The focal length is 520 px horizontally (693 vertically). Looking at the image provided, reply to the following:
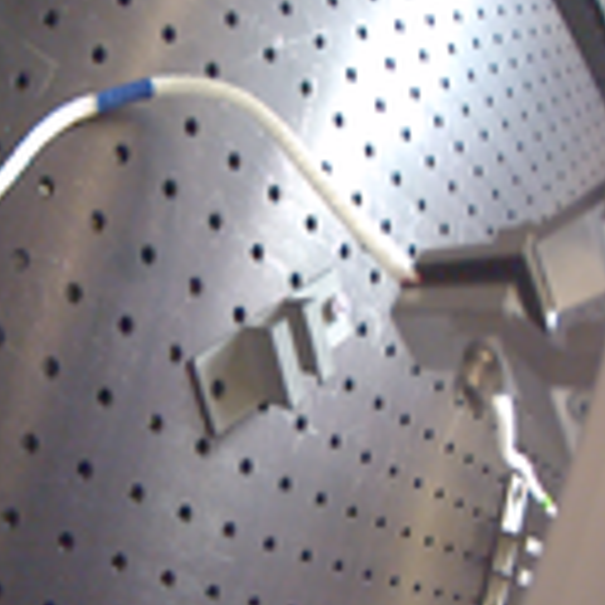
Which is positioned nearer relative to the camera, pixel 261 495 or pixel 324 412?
pixel 261 495

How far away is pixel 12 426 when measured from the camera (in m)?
0.180

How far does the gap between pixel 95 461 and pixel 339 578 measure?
0.150 m

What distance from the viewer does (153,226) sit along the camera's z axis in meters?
0.217

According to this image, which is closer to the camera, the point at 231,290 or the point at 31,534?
the point at 31,534

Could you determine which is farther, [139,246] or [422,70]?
[422,70]

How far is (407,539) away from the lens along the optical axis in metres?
0.312

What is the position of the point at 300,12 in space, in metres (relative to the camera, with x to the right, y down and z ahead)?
(-0.001, -0.119, 0.263)

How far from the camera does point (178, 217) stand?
22.3 centimetres

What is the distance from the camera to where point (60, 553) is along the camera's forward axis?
7.48 inches

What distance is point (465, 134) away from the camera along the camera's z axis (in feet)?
1.143

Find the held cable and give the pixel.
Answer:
(309, 173)

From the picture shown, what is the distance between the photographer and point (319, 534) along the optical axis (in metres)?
0.270

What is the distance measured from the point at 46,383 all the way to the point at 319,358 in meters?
0.120

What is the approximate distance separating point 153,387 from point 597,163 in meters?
0.504

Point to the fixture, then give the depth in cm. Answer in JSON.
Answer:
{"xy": [270, 363], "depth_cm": 22.7}

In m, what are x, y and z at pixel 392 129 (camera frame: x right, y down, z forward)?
(0.055, -0.080, 0.304)

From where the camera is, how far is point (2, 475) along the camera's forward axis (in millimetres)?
177

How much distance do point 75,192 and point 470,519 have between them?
309mm
